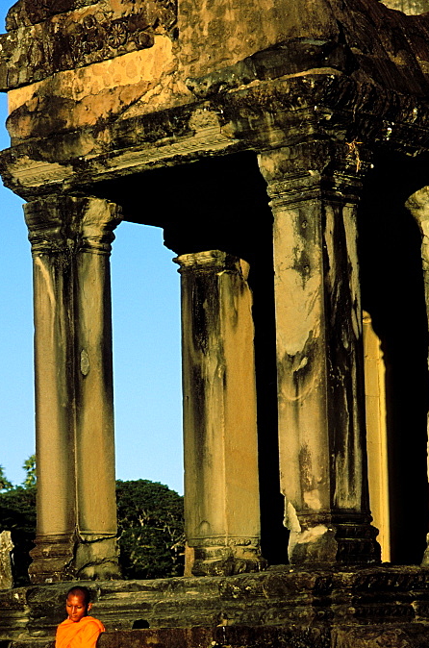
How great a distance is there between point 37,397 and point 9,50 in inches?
128

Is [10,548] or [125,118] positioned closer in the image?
[125,118]

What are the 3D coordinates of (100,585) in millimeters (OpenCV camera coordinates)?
(-980, 2252, 15660)

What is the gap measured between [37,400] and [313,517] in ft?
10.7

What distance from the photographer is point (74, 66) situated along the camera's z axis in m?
16.5

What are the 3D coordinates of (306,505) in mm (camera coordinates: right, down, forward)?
(737, 1455, 14654)

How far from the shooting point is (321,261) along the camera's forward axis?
14.8 m

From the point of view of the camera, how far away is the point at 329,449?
14.6m

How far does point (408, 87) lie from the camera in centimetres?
1555

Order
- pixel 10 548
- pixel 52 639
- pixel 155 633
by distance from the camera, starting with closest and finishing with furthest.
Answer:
1. pixel 155 633
2. pixel 52 639
3. pixel 10 548

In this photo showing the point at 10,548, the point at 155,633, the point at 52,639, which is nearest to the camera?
the point at 155,633

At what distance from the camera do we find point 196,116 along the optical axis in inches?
612

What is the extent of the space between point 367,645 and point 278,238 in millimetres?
3439

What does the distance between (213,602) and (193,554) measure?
12.0ft

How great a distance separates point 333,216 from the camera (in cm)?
1497

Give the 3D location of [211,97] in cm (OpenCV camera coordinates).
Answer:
(-3, -189, 1535)

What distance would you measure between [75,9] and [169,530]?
3310 centimetres

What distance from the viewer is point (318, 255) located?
1481 cm

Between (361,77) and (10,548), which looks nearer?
(361,77)

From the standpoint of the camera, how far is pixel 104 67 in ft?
53.5

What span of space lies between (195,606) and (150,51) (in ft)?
15.8

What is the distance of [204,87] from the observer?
15.4 metres

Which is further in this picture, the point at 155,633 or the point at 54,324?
the point at 54,324
